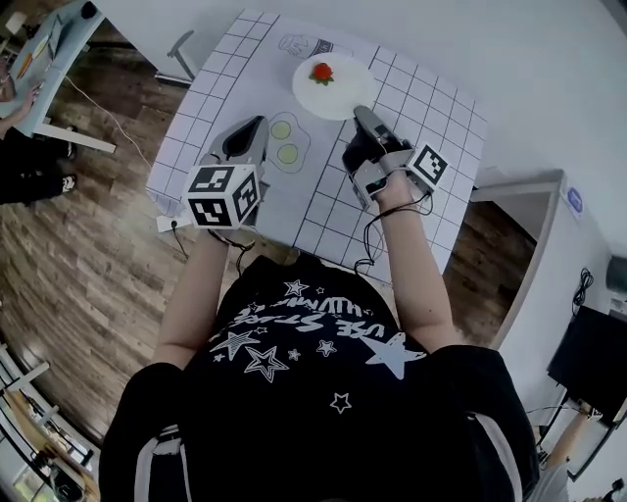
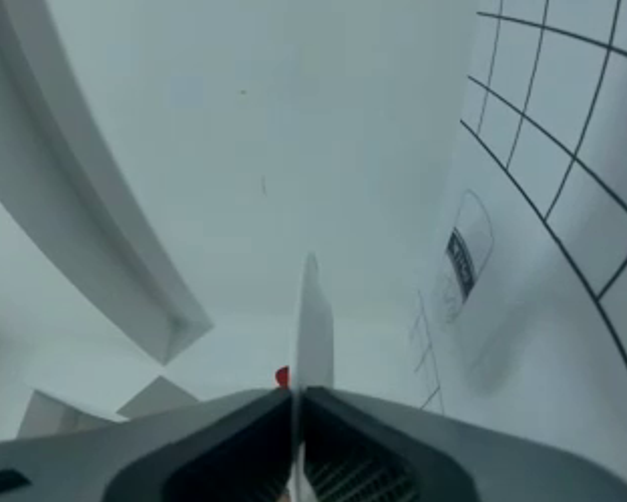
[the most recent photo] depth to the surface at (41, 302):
59.5 centimeters
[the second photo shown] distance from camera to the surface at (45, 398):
86.1 centimeters
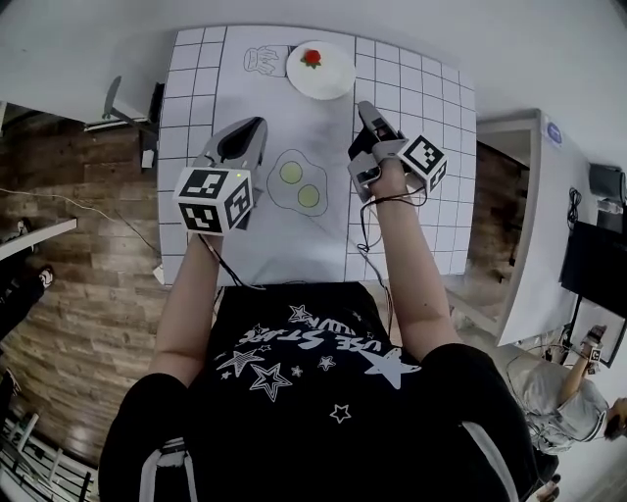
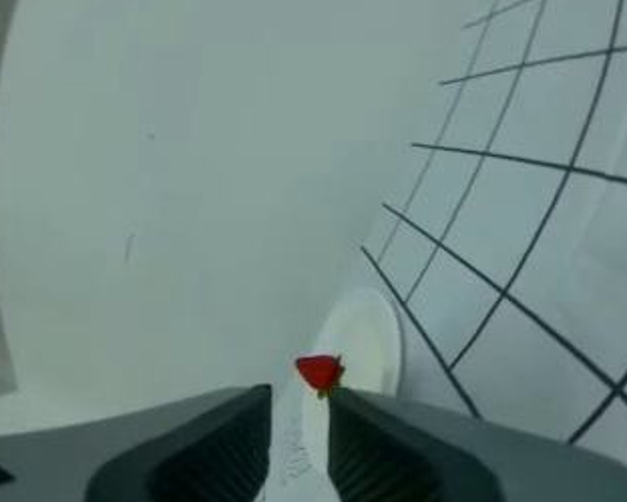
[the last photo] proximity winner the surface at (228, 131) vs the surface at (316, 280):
the surface at (228, 131)
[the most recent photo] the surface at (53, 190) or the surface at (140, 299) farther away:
the surface at (140, 299)
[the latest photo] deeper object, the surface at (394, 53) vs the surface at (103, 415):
the surface at (103, 415)
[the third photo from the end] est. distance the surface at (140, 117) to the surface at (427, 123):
42.5 centimeters
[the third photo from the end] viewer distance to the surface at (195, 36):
31.1 centimeters
